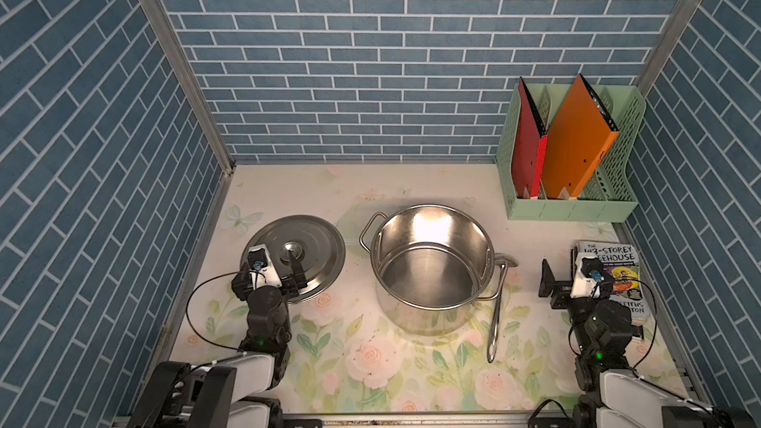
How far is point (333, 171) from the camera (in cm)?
121.3
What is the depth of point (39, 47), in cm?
60.3
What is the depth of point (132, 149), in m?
0.82
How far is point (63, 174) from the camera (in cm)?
64.7
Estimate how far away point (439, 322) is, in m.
0.87
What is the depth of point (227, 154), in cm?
122.1
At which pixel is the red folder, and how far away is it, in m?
(527, 181), 1.028 m
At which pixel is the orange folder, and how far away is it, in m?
(578, 138), 1.010 m
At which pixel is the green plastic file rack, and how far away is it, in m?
(608, 194), 1.152 m
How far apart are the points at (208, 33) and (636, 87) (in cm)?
110.1
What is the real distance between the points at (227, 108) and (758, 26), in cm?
121.7
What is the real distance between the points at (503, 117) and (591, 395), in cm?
73.5
